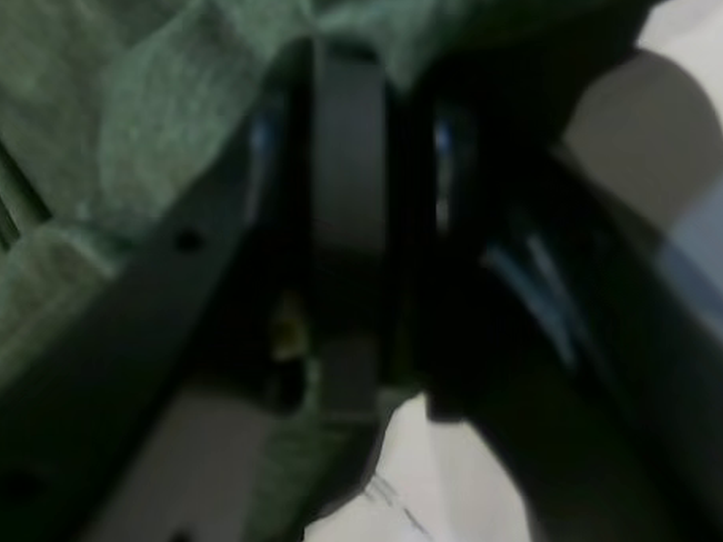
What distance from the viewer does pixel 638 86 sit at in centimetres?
9.5

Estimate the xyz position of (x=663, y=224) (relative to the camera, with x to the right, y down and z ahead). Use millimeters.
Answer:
(36, -6, 102)

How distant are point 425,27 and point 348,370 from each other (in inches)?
1.56

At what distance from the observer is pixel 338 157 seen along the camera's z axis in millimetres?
92

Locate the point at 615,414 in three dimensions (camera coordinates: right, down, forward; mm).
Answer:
(19, 10, 65)

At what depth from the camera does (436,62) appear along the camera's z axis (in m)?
0.098

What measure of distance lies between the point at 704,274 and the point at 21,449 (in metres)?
0.076

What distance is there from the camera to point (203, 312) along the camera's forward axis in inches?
3.00

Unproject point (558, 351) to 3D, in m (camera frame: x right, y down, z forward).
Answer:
(0.017, 0.007, 0.074)

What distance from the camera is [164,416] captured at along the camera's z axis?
67mm

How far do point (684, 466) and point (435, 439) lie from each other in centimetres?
8.5

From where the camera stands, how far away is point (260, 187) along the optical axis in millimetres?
90

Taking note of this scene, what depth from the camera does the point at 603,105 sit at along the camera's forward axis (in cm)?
9.7

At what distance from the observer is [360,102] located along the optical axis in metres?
0.095

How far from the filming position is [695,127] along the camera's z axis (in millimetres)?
95
